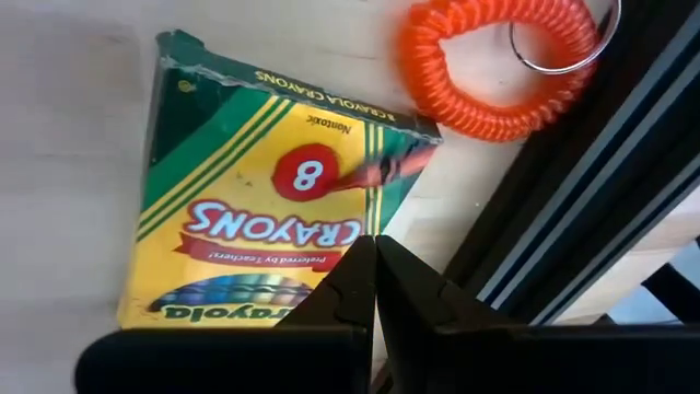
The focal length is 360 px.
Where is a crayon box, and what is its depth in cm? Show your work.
Pixel: (263, 197)
Endpoints: (146, 179), (392, 214)
Apparent size = sqrt((392 - 146)^2 + (214 - 179)^2) = 248 px
Physical size ≈ 6.6 cm
Distance = focal length * physical size / apparent size = 360 * 6.6 / 248 = 9.6 cm
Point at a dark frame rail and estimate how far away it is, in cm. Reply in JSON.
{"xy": [591, 164], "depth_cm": 11.1}
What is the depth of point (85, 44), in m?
0.071
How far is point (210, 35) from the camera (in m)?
0.077
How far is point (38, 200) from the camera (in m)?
0.090
